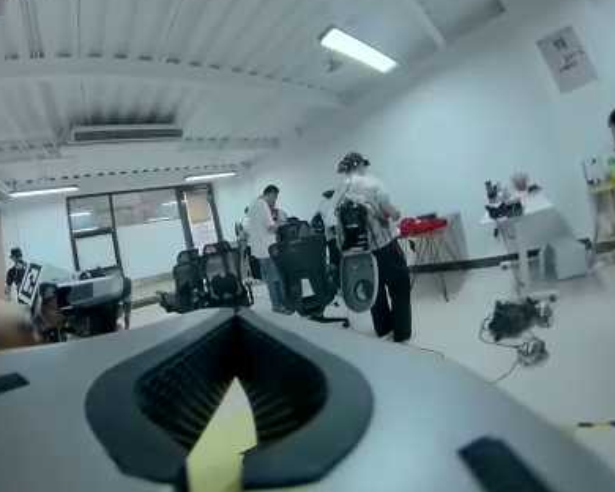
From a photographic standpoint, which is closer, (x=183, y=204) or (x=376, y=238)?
(x=376, y=238)

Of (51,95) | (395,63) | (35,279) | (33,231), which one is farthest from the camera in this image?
(33,231)

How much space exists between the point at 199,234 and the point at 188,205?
61.3cm

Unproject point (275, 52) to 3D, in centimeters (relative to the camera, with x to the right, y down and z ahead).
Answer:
(-23.0, -206.1, 204.1)

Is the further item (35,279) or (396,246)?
(396,246)

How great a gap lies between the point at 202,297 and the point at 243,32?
9.478 feet

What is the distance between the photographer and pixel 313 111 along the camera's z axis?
3881 mm

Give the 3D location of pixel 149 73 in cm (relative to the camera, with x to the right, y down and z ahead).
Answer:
(-137.2, -155.6, 145.4)

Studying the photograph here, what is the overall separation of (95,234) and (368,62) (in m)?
5.079

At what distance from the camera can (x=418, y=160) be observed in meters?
3.185

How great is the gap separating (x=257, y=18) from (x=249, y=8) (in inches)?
5.68

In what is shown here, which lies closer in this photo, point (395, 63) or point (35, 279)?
point (35, 279)

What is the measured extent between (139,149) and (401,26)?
3.755 meters

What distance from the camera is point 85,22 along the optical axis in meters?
0.725

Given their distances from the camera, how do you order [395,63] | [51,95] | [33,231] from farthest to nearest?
[33,231], [395,63], [51,95]

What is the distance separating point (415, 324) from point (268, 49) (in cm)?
309.2

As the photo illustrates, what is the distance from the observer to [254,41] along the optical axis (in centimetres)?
176.0

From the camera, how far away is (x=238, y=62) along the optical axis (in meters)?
1.999

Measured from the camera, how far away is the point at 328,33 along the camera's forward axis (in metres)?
1.481

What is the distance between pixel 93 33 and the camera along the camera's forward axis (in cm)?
85.3

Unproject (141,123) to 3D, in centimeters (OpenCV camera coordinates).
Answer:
(-223.6, -164.7, 242.4)

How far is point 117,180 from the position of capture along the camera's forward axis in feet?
11.128

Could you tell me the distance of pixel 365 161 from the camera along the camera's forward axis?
204.5cm
